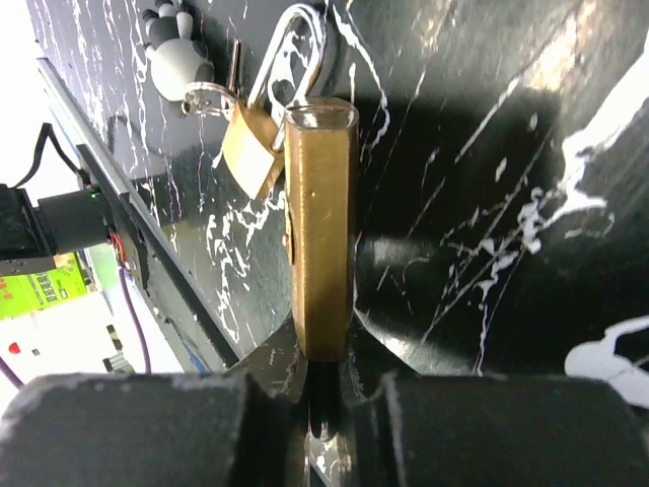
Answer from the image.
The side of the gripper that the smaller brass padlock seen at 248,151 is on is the left.
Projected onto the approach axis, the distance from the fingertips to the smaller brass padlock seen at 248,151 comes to 0.045m.
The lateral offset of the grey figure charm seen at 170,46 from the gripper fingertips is 0.065m to the left.
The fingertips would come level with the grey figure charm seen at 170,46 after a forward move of 0.092m.
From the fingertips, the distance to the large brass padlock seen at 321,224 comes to 0.079m.
